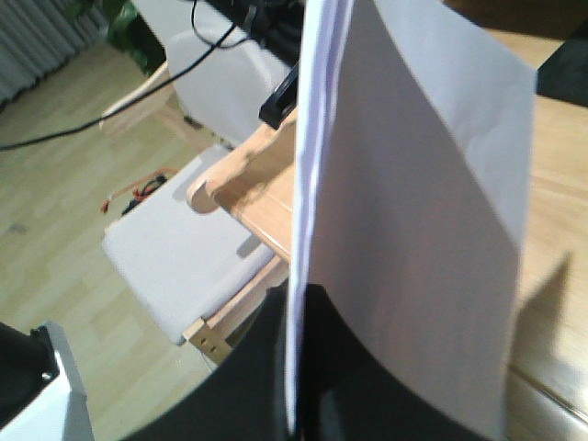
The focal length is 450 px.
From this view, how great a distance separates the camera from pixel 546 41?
54.3 centimetres

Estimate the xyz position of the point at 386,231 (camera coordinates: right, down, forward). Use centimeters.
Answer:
(3.4, 1.0, 17.0)

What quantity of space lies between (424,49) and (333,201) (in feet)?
0.29

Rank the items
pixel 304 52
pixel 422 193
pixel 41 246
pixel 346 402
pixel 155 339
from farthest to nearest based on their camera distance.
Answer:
1. pixel 41 246
2. pixel 155 339
3. pixel 422 193
4. pixel 304 52
5. pixel 346 402

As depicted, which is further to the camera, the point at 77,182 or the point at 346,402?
the point at 77,182

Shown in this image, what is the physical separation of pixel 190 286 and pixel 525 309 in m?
0.79

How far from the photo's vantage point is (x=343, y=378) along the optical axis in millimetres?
75

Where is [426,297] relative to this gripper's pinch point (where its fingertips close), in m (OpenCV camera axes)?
(0.054, 0.008, 0.066)

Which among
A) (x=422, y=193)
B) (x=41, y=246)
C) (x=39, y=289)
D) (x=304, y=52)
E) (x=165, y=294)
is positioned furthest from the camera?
(x=41, y=246)

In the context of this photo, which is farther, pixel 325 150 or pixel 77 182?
pixel 77 182

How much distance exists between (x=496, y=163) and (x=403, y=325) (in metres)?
0.10

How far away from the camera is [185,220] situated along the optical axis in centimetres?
116.5

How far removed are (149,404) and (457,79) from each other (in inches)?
62.44

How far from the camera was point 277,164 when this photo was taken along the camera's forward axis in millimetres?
584

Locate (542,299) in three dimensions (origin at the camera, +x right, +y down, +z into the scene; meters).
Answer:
(0.185, 0.071, 0.344)

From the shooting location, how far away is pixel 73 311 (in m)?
2.01

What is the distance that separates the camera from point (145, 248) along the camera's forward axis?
116.1cm

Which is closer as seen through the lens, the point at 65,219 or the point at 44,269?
the point at 44,269

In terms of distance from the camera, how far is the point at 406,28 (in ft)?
0.55

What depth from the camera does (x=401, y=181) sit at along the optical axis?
0.17 m

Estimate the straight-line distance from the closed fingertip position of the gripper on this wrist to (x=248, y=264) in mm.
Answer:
861

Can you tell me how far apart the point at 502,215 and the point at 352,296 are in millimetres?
122

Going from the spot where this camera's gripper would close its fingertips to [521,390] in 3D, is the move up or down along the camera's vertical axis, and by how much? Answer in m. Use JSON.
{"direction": "down", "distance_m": 0.096}

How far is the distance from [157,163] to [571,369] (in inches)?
96.40

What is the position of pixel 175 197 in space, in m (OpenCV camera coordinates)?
(-0.331, -0.019, 1.244)

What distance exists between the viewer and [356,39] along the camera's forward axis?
0.13 metres

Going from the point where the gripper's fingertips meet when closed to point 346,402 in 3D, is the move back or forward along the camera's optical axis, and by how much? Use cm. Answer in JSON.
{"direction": "back", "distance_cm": 5.3}
